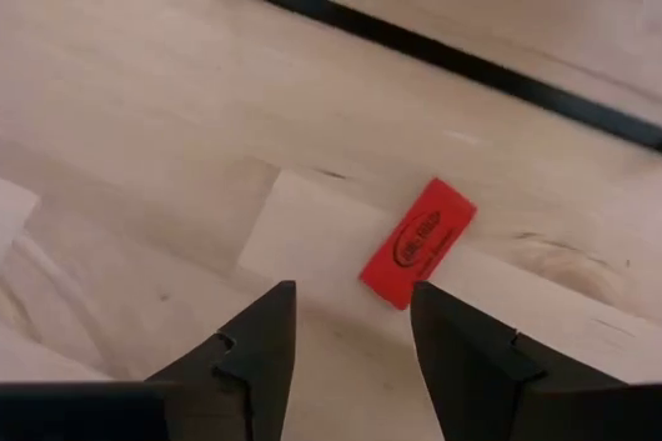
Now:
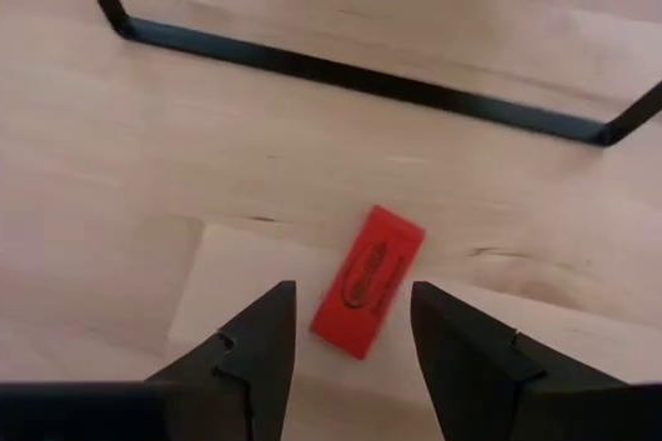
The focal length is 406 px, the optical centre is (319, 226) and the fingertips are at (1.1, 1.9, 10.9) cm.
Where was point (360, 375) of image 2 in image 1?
[399, 322]
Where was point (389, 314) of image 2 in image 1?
[432, 277]
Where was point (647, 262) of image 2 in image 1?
out of view
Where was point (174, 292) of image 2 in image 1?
[245, 225]
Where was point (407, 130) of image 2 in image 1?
[473, 110]
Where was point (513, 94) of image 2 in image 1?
[580, 87]
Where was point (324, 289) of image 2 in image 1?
[377, 245]
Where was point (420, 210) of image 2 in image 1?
[475, 188]
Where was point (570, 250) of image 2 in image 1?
[609, 248]
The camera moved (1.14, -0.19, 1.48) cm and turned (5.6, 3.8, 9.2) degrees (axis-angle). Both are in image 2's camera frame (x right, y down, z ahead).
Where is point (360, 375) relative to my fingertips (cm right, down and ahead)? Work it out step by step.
Same point in image 1: (399, 322)
Lens distortion: small
Corrected for the turn = (399, 322) rotated by (-5.6, -3.8, -9.2) degrees = (391, 351)
Parallax in x = 391 - 360 = 31 px
Pixels from centre = 391 - 319 = 72 px
Depth = (focal length * move right - pixels from centre * move ahead) / parallax = (406 * 1.14 - 72 * 1.48) / 31 = (462.84 - 106.56) / 31 = 356.28 / 31 = 11.5 cm
Right of the camera = (x - centre x) * depth / focal length = (360 - 319) * 11.5 / 406 = 1.2 cm
Down from the camera = (y - centre y) * depth / focal length = (375 - 226) * 11.5 / 406 = 4.2 cm
From the fingertips = (right, down, depth) - fingertips = (1.2, 4.2, 11.5) - (1.1, 1.9, 10.9) = (0.1, 2.3, 0.6) cm
Between the fingers? no
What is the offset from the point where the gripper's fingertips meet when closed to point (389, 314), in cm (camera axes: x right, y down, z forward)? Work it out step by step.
Same point in image 1: (432, 277)
Lens distortion: small
Corrected for the turn = (432, 277) rotated by (-5.6, -3.8, -9.2) degrees = (415, 300)
Parallax in x = 415 - 389 = 26 px
Pixels from centre = 415 - 319 = 96 px
Depth = (focal length * move right - pixels from centre * move ahead) / parallax = (406 * 1.14 - 96 * 1.48) / 26 = (462.84 - 142.08) / 26 = 320.76 / 26 = 12.3 cm
Right of the camera = (x - centre x) * depth / focal length = (389 - 319) * 12.3 / 406 = 2.1 cm
Down from the camera = (y - centre y) * depth / focal length = (314 - 226) * 12.3 / 406 = 2.7 cm
From the fingertips = (right, down, depth) - fingertips = (2.1, 2.7, 12.3) - (1.1, 1.9, 10.9) = (1.0, 0.8, 1.4) cm
Between the fingers? maybe
